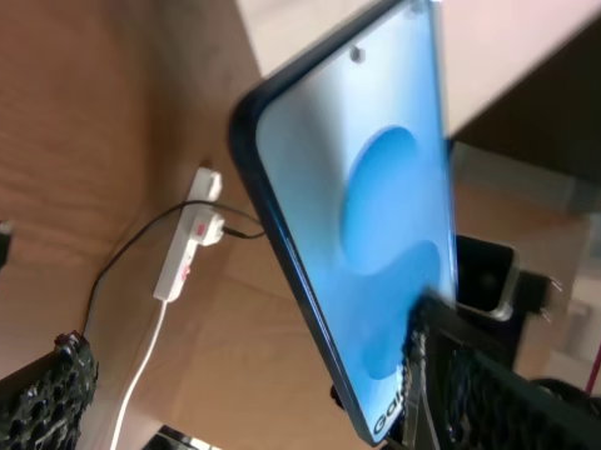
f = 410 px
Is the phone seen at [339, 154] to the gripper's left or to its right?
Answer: right
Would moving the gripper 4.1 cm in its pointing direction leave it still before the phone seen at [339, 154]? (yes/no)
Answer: no
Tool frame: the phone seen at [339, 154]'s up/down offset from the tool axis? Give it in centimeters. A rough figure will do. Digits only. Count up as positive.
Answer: +4
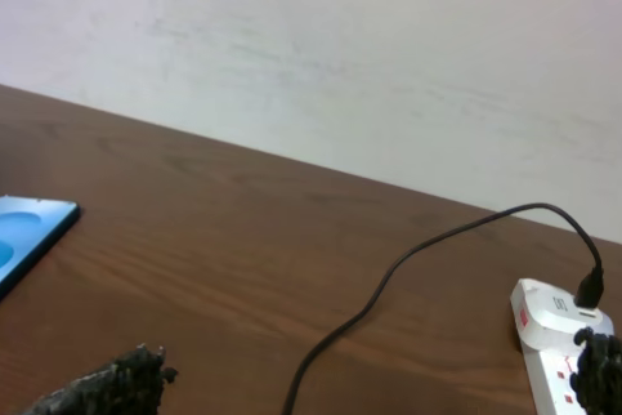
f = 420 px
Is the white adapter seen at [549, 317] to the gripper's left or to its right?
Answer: right
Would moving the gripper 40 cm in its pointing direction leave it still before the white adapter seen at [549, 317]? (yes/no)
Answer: no
